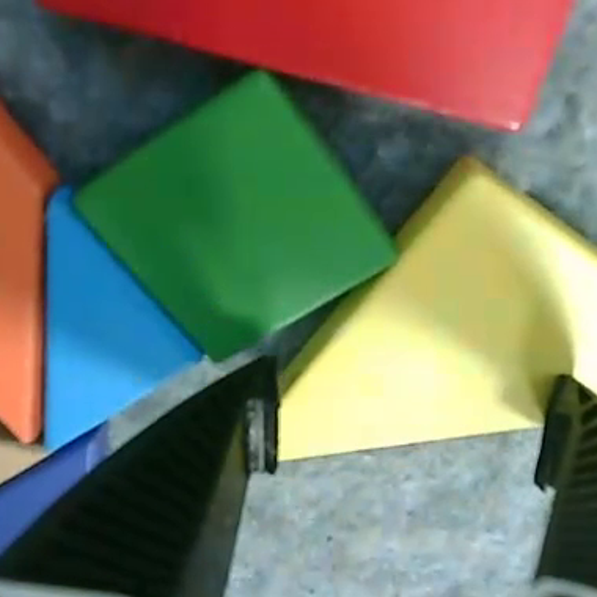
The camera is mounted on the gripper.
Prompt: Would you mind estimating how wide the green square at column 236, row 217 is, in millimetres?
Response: 39 millimetres.

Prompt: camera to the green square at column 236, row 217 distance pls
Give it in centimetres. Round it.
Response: 11 centimetres.

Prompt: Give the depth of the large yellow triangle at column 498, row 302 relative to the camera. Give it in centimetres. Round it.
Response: 13 centimetres.

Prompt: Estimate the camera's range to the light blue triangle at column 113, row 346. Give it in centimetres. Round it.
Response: 12 centimetres.

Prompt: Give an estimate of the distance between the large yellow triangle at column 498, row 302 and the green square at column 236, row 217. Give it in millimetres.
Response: 49 millimetres.

